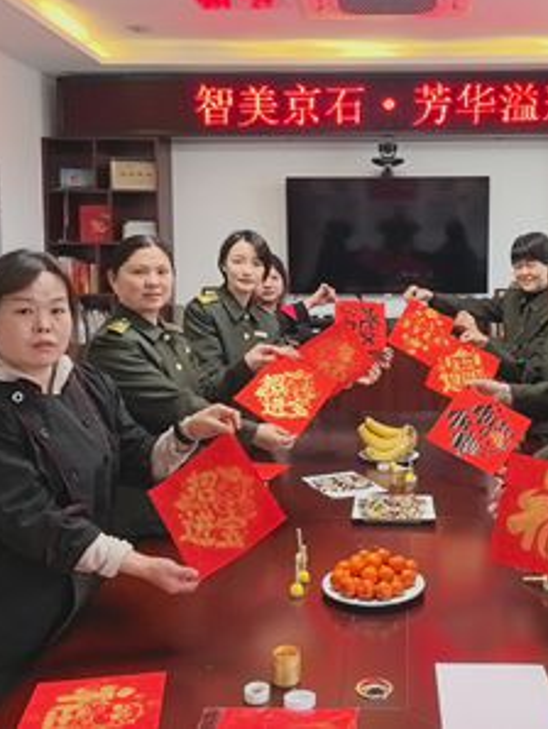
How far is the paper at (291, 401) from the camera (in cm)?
223.0
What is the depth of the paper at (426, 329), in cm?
330.0
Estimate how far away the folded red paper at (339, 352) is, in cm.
280.0
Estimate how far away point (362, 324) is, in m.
3.394
